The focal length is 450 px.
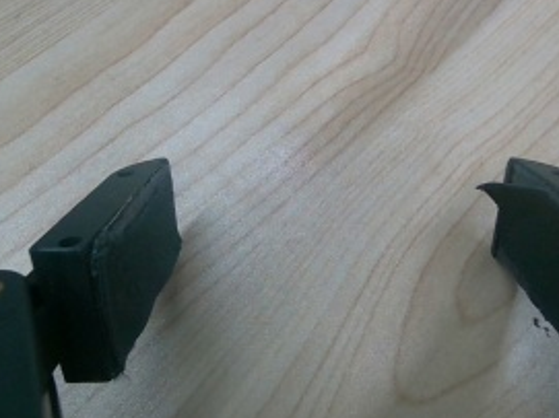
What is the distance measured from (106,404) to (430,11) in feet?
0.445

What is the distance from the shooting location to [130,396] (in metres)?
0.095

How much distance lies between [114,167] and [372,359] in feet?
0.257

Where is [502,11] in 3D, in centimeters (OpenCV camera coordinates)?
(6.9, -6.1, 13.2)

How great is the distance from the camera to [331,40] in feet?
0.427

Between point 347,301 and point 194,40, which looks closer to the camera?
point 347,301

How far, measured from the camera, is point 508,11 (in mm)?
132

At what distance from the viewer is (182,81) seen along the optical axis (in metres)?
0.126

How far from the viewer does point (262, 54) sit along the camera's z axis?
129 millimetres

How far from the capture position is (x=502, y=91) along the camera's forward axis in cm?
12.0

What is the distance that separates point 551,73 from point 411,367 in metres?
0.092

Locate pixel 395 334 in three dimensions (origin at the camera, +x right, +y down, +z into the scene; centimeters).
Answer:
(2.5, 2.7, 9.7)

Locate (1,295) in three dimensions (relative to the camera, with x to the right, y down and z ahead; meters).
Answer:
(-0.039, 0.012, 0.065)

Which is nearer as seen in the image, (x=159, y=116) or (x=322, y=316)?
(x=322, y=316)

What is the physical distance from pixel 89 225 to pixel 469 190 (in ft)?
0.282

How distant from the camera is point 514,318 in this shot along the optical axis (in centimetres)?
9.7

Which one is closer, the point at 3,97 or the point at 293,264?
the point at 293,264

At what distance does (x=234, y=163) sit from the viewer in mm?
115

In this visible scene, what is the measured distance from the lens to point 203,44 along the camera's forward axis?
0.131 meters

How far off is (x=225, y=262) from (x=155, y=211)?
2.6cm

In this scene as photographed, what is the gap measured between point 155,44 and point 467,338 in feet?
0.376
